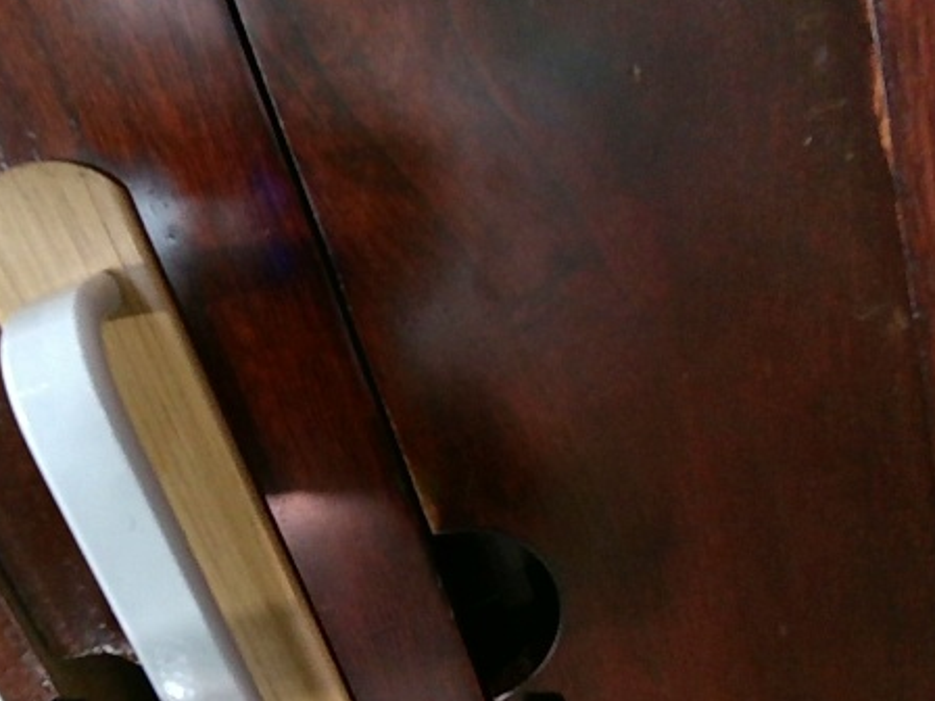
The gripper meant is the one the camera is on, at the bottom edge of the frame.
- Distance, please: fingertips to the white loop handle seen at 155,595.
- 5.0 centimeters, roughly.
